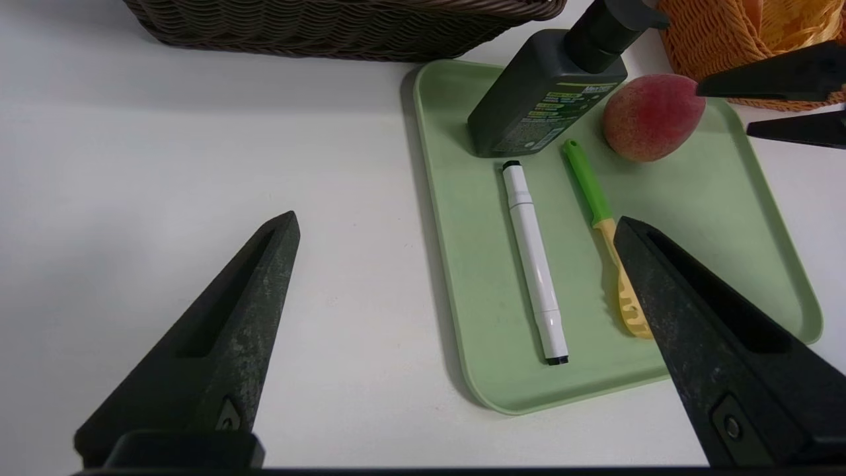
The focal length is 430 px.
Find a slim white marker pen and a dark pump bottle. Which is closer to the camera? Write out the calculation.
Slim white marker pen: at (527, 230), depth ≈ 31.2 cm
Dark pump bottle: at (565, 70), depth ≈ 24.7 cm
Depths: 24.7 < 31.2
Closer: dark pump bottle
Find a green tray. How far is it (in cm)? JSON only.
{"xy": [697, 194], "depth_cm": 41.6}
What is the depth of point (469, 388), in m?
0.267
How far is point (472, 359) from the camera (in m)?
0.278
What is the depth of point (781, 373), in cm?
7.0
